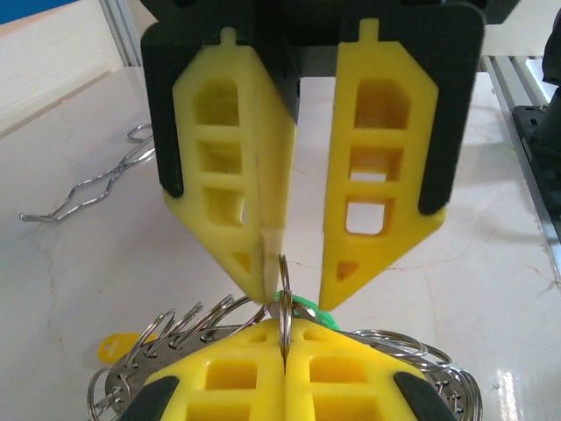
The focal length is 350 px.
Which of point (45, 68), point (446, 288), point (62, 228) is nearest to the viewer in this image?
point (446, 288)

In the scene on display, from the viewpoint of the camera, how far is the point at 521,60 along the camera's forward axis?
22.19 inches

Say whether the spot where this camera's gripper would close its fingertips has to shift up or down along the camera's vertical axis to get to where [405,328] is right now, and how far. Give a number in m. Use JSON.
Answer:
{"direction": "down", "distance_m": 0.046}

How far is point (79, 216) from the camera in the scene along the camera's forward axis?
0.362 m

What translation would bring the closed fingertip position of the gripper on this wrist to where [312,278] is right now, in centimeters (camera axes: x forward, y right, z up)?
(18.1, 2.3, -2.0)

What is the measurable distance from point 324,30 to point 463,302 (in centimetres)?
22.4

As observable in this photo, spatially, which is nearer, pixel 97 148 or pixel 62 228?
pixel 62 228

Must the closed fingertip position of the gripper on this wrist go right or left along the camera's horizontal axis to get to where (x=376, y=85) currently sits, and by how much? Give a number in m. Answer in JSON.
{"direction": "right", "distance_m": 0.018}

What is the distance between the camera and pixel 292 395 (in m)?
0.060

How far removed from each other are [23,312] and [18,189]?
20.6 cm

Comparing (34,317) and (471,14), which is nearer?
(471,14)

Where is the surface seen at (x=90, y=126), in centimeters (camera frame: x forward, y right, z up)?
(52.5, -29.2, 12.8)

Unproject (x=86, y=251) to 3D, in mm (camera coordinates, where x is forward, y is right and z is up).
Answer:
(321, -183, -39)

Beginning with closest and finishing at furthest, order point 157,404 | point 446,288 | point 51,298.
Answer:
point 157,404, point 446,288, point 51,298

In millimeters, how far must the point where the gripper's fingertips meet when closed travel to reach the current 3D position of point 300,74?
88

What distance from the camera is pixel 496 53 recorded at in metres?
0.589

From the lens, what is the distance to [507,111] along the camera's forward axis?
44.3cm

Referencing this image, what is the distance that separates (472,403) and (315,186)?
0.230m

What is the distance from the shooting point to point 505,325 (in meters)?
0.230

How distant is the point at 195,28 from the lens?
7.4 cm

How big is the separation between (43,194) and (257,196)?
16.52 inches

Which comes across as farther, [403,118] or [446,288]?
[446,288]

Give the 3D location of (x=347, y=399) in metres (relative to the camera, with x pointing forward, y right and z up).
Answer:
(0.059, 0.011, -0.032)

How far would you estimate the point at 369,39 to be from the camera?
6.6cm

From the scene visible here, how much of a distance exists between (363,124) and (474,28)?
0.095 feet

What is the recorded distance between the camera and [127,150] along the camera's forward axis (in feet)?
1.508

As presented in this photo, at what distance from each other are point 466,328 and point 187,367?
0.734 feet
